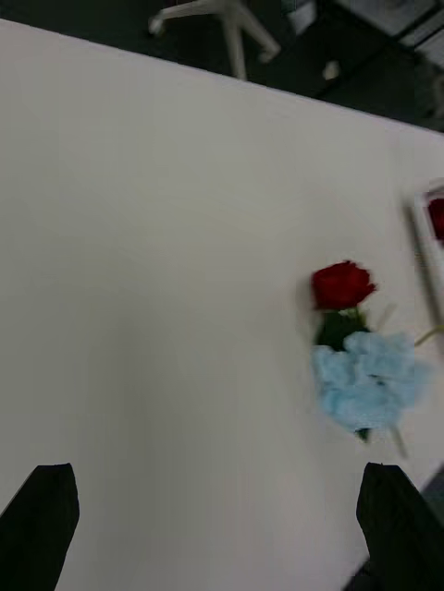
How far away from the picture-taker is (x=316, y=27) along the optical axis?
2141 mm

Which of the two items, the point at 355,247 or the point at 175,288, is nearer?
the point at 175,288

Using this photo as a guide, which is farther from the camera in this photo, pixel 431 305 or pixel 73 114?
pixel 431 305

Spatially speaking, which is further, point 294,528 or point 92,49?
point 294,528

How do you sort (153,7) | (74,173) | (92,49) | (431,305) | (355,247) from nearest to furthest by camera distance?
(74,173)
(92,49)
(355,247)
(431,305)
(153,7)

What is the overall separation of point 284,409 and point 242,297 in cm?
15.4

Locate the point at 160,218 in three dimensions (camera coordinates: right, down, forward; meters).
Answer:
(-0.066, -0.087, 0.406)

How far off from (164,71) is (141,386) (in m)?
0.380

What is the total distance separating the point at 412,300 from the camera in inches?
28.65

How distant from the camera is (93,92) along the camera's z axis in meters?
0.384

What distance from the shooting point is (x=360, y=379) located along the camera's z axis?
48.1cm

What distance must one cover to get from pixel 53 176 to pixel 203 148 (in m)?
0.197

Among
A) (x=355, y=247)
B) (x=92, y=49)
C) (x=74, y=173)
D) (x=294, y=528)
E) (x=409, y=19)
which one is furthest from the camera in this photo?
(x=409, y=19)

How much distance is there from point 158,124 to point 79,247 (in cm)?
18.8

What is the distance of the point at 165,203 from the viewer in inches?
16.26

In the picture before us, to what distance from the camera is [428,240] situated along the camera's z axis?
74.9 centimetres

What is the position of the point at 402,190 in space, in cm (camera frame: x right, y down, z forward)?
(40.1, -23.1, 79.0)

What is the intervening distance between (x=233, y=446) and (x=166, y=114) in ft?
1.317

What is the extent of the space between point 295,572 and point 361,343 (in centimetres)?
29.1

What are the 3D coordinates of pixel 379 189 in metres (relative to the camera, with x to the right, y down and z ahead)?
(0.323, -0.215, 0.729)

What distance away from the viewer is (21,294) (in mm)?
310

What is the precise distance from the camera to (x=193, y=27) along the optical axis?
152.0 cm

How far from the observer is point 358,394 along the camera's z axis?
0.489m
